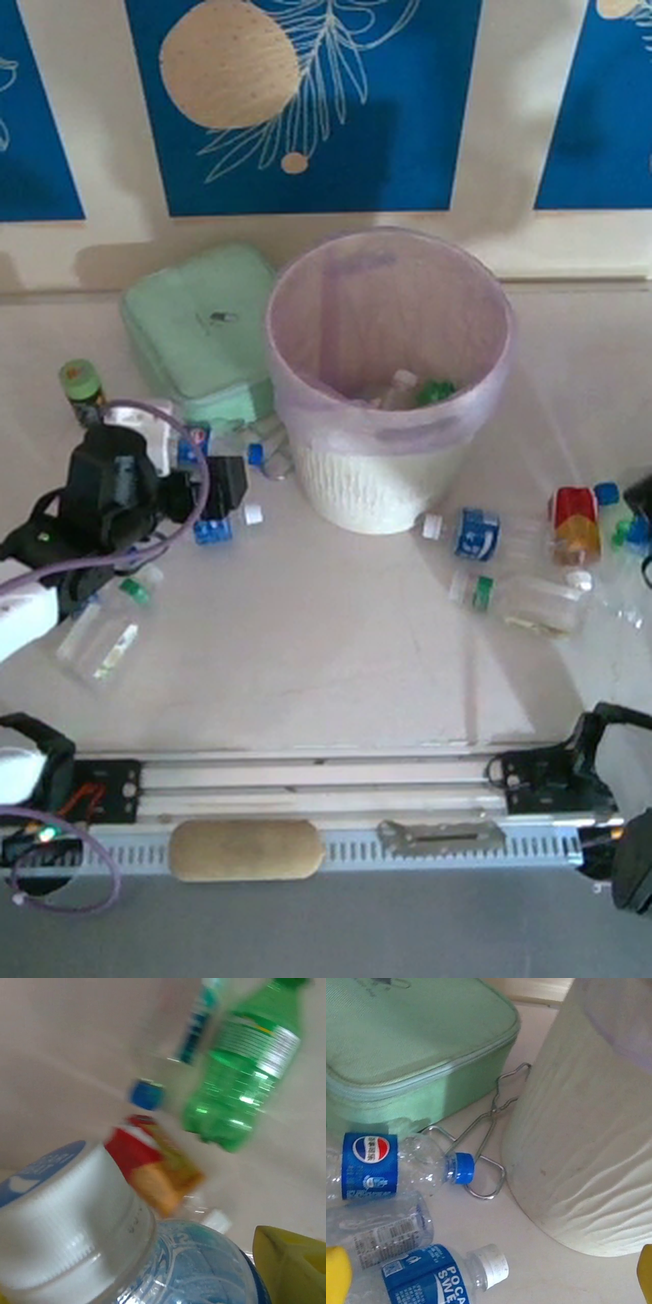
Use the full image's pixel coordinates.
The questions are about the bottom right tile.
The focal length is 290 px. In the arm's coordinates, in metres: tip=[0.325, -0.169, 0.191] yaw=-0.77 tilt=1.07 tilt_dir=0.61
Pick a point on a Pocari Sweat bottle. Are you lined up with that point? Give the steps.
Pocari Sweat bottle: at (429, 1289)
Spot straight below the gripper: (438, 1301)
Offset right in the image ≈ -0.006 m
Offset up in the image ≈ 0.006 m
Image right, in the arm's axes = (cos(yaw), sin(yaw)) = (cos(-0.77), sin(-0.77)) = (0.718, -0.696)
Image up, in the arm's axes = (-sin(yaw), cos(yaw)) = (0.696, 0.718)
Move = offset right × image right + offset up × image up = -0.006 × (0.718, -0.696) + 0.006 × (0.696, 0.718) = (0.000, 0.008) m
New position = tip + move = (0.325, -0.169) + (0.000, 0.008) = (0.325, -0.161) m
Distance to move = √(0.000² + 0.008²) = 0.008 m
Lined up (within 0.02 m)? 0.008 < 0.02, so yes
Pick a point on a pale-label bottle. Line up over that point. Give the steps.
Pale-label bottle: at (363, 1231)
Spot straight below the gripper: (438, 1301)
Offset right in the image ≈ -0.054 m
Offset up in the image ≈ 0.043 m
Image right, in the arm's axes = (cos(yaw), sin(yaw)) = (cos(-0.77), sin(-0.77)) = (0.718, -0.696)
Image up, in the arm's axes = (-sin(yaw), cos(yaw)) = (0.696, 0.718)
Move = offset right × image right + offset up × image up = -0.054 × (0.718, -0.696) + 0.043 × (0.696, 0.718) = (-0.009, 0.068) m
New position = tip + move = (0.325, -0.169) + (-0.009, 0.068) = (0.316, -0.101) m
Distance to move = √((-0.009)² + 0.068²) = 0.069 m
Lined up before the move (within 0.02 m)? 0.069 ≥ 0.02, so no
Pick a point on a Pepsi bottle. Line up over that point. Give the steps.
Pepsi bottle: at (371, 1165)
Spot straight below the gripper: (438, 1301)
Offset right in the image ≈ -0.059 m
Offset up in the image ≈ 0.093 m
Image right, in the arm's axes = (cos(yaw), sin(yaw)) = (cos(-0.77), sin(-0.77)) = (0.718, -0.696)
Image up, in the arm's axes = (-sin(yaw), cos(yaw)) = (0.696, 0.718)
Move = offset right × image right + offset up × image up = -0.059 × (0.718, -0.696) + 0.093 × (0.696, 0.718) = (0.022, 0.108) m
New position = tip + move = (0.325, -0.169) + (0.022, 0.108) = (0.347, -0.061) m
Distance to move = √(0.022² + 0.108²) = 0.110 m
Lined up before the move (within 0.02 m)? 0.110 ≥ 0.02, so no
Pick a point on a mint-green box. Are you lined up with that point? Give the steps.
Mint-green box: at (385, 1044)
Spot straight below the gripper: (438, 1301)
Offset right in the image ≈ -0.068 m
Offset up in the image ≈ 0.188 m
Image right, in the arm's axes = (cos(yaw), sin(yaw)) = (cos(-0.77), sin(-0.77)) = (0.718, -0.696)
Image up, in the arm's axes = (-sin(yaw), cos(yaw)) = (0.696, 0.718)
Move = offset right × image right + offset up × image up = -0.068 × (0.718, -0.696) + 0.188 × (0.696, 0.718) = (0.082, 0.182) m
New position = tip + move = (0.325, -0.169) + (0.082, 0.182) = (0.407, 0.013) m
Distance to move = √(0.082² + 0.182²) = 0.200 m
Lined up (within 0.02 m)? 0.200 ≥ 0.02, so no
